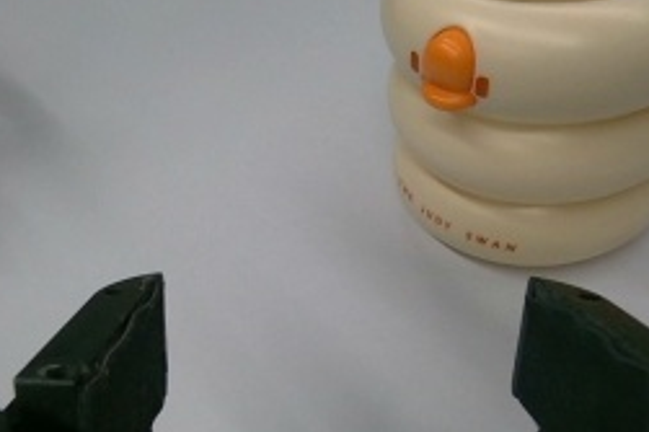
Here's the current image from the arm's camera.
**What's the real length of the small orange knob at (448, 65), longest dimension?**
2.1 cm.

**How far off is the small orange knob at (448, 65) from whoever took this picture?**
14.8 cm.

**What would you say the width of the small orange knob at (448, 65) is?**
1.4 cm.

